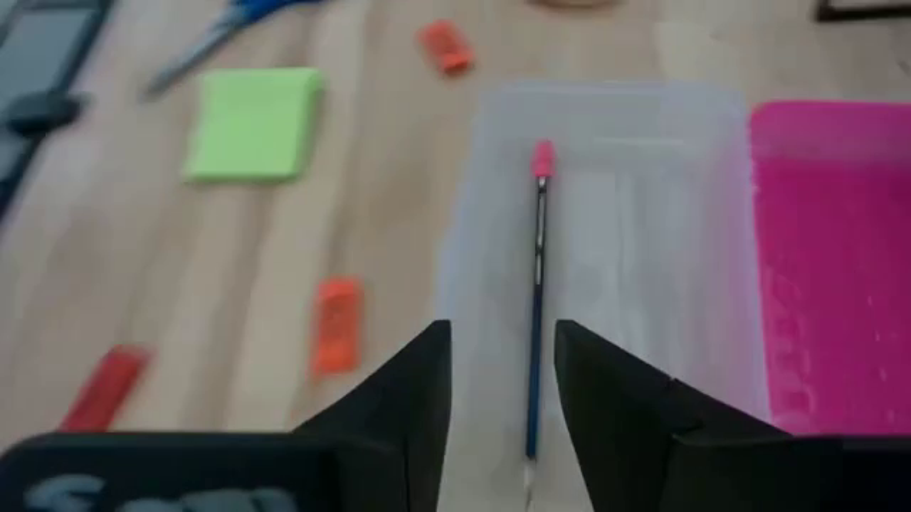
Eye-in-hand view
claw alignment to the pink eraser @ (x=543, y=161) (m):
right: 0.039, up: 0.014
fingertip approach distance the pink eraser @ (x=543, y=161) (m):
0.173
